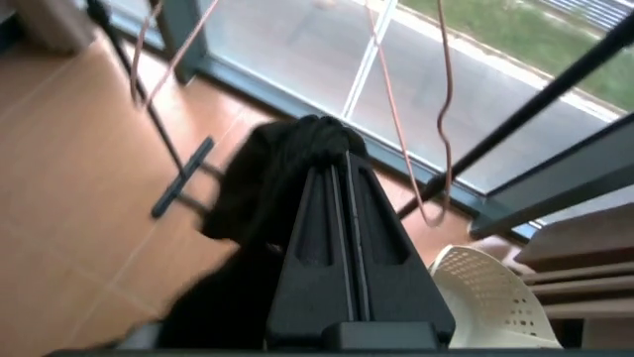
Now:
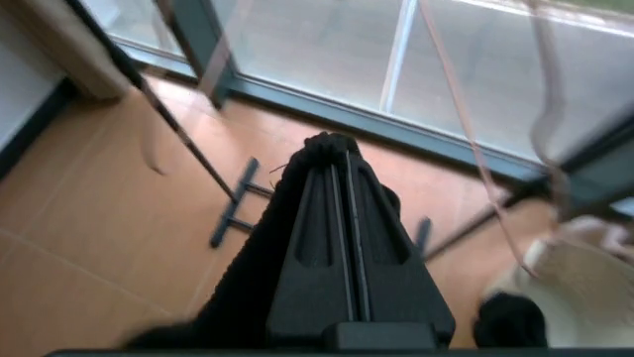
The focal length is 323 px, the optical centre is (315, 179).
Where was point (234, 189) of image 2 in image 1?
[186, 164]
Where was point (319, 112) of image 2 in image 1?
[281, 105]
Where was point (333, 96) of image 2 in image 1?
[296, 93]
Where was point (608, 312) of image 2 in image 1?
[496, 313]
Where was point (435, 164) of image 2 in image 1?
[378, 171]
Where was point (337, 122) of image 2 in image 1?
[296, 117]
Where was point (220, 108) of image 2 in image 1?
[184, 84]
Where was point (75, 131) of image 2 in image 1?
[17, 76]
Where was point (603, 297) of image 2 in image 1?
[494, 301]
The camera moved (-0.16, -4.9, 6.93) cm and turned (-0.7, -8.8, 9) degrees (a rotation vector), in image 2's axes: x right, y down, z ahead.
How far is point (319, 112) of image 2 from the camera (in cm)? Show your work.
Same point in image 1: (281, 105)
Lens distortion: small
Corrected for the turn = (281, 105) rotated by (0.7, 8.8, -9) degrees = (319, 104)
Shift in y = 104 - 112 = -8 px, too small to triangulate
Estimated depth ≈ 141.8 cm
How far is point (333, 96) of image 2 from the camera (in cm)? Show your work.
Same point in image 1: (296, 93)
Lens distortion: small
Corrected for the turn = (296, 93) rotated by (0.7, 8.8, -9) degrees = (332, 89)
Shift in y = 89 - 96 = -7 px, too small to triangulate
Estimated depth ≈ 143.8 cm
